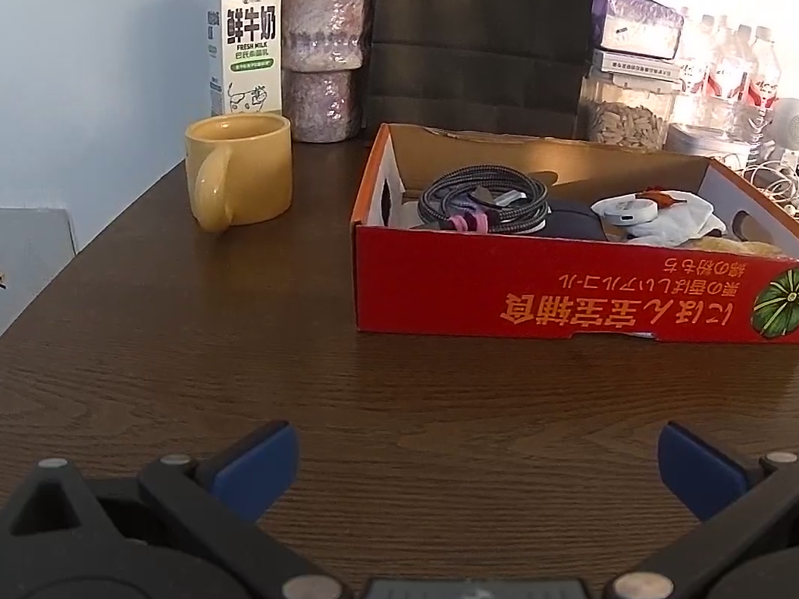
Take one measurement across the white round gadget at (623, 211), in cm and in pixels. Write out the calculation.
Physical size ≈ 4.0 cm
Edge pixels: (604, 213), (658, 210)
Size in the image = √((658 − 604)² + (213 − 210)²) = 54 px
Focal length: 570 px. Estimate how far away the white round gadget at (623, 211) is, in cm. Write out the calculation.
Depth = focal length × physical size / size in the image = 570 × 4.0 / 54 = 42.2 cm
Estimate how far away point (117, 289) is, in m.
0.348
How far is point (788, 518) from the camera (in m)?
0.075
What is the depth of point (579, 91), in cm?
64.5
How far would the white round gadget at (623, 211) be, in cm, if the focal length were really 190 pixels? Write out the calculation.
Depth = focal length × physical size / size in the image = 190 × 4.0 / 54 = 14.1 cm
